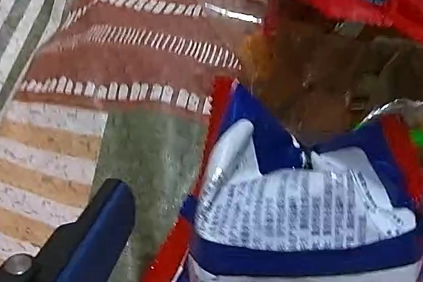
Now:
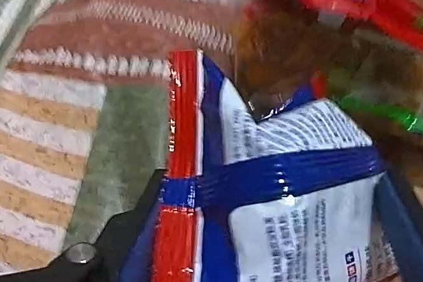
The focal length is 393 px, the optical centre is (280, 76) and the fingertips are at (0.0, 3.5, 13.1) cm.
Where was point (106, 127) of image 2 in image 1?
[109, 154]
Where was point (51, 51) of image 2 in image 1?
[54, 79]
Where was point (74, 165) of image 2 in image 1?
[78, 193]
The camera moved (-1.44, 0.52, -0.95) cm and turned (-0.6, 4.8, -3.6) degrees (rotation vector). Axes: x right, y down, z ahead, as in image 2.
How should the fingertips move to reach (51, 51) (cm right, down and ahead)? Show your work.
Same point in image 1: (54, 79)
Lens distortion: large, but it has little effect on this depth
Corrected for the turn = (54, 79) rotated by (0.6, -4.8, 3.6) degrees = (8, 59)
Shift in x = 8 - 51 = -43 px
Pixels from centre = 8 - 280 = -272 px
Depth = (focal length · move right - pixels from centre · move ahead) / shift = (393 · (-1.44) - (-272) · (-0.95)) / (-43) = (-565.92 - 258.4) / (-43) = -824.32 / (-43) = 19.2 cm
Right of the camera ≈ -12.8 cm
Down from the camera ≈ -1.4 cm
Offset = (right, down, depth) - fingertips = (-12.8, -1.4, 19.2) - (0.0, 3.5, 13.1) = (-12.8, -4.9, 6.1) cm
Between the fingers? no
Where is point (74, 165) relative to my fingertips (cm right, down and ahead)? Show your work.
Same point in image 1: (78, 193)
Lens distortion: too large to triangulate
Depth ≈ 16.1 cm
Right of the camera ≈ -9.6 cm
Down from the camera ≈ 4.1 cm
Offset = (right, down, depth) - fingertips = (-9.6, 4.1, 16.1) - (0.0, 3.5, 13.1) = (-9.6, 0.6, 3.0) cm
Between the fingers? no
